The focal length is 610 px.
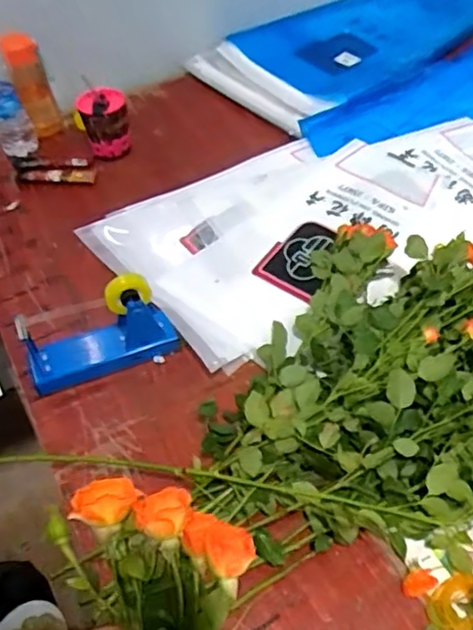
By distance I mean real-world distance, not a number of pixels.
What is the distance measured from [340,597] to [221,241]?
0.546 m

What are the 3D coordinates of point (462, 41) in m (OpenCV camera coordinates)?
(0.469, -0.566, 1.312)

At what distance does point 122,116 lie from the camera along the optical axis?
111.5 centimetres

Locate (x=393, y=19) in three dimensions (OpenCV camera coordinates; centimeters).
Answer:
(32.8, -61.7, 132.7)

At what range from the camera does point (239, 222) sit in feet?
3.233

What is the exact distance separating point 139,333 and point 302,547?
0.361 metres

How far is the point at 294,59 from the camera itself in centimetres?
133.8

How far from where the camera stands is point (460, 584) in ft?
2.125

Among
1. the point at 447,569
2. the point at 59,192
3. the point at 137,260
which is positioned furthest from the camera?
the point at 59,192

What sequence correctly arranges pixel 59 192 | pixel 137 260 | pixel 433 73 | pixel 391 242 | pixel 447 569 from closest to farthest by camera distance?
1. pixel 447 569
2. pixel 391 242
3. pixel 137 260
4. pixel 59 192
5. pixel 433 73

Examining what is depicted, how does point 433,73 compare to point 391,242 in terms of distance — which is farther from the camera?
point 433,73

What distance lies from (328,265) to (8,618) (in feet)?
2.204

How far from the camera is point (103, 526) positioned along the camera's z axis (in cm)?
28.6

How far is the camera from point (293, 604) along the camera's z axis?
0.652 metres

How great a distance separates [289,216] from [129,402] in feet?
1.289

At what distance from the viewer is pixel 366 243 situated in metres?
0.876

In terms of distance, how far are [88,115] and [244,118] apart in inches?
11.83

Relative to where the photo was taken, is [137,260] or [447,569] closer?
[447,569]

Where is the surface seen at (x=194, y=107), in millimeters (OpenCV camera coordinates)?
(-81, -403, 1220)

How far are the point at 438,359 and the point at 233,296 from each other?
1.065ft

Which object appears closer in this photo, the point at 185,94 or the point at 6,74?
the point at 6,74

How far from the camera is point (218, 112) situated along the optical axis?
3.996ft

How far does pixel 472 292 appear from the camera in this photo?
0.818 metres
